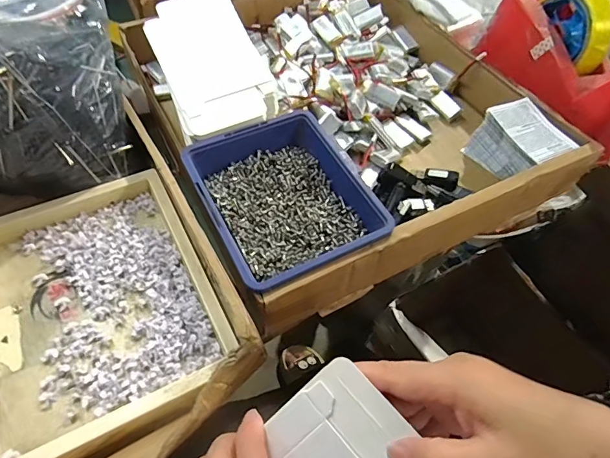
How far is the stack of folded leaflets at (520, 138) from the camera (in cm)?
41.0
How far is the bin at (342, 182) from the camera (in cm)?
34.3
